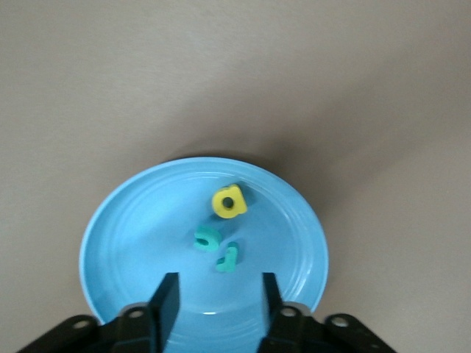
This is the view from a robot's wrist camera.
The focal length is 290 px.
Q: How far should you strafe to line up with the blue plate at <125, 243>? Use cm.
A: left by 8.4
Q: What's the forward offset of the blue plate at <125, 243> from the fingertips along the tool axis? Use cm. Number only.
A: 7.4
